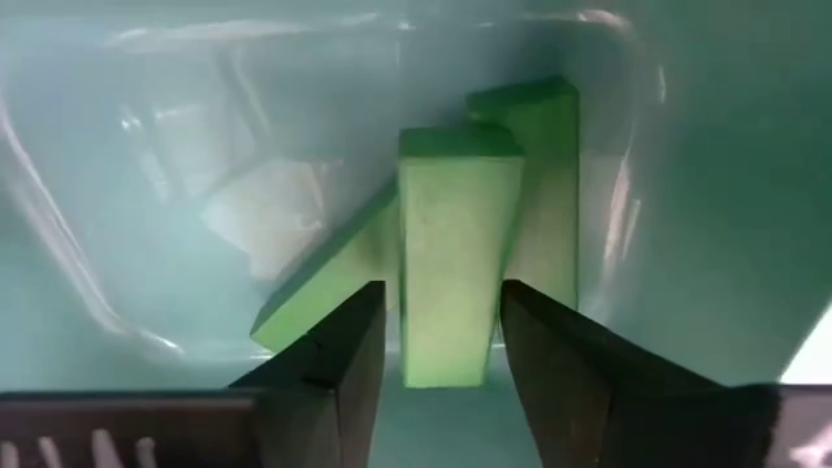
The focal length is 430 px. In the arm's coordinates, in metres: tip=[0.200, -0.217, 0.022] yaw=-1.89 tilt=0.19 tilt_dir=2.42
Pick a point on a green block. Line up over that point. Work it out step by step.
Green block: pixel (447, 260)
Going straight down, the gripper lands at: (454, 304)
Gap right in the picture: about -0.003 m
Gap up in the picture: about 0.015 m
Picture right, in the arm's axes = (cos(yaw), sin(yaw)) = (cos(-1.89), sin(-1.89)) = (-0.314, -0.949)
Picture up, in the arm's axes = (-sin(yaw), cos(yaw)) = (0.949, -0.314)
Move = gap right * picture right + gap up * picture up = -0.003 * (-0.314, -0.949) + 0.015 * (0.949, -0.314) = (0.015, -0.002) m
Target = tip + move = (0.200, -0.217) + (0.015, -0.002) = (0.215, -0.219) m
Length of the move = sqrt(0.015^2 + (-0.002)^2) = 0.015 m
Lined up to begin with (within 0.02 m)? 0.015 < 0.02, so yes
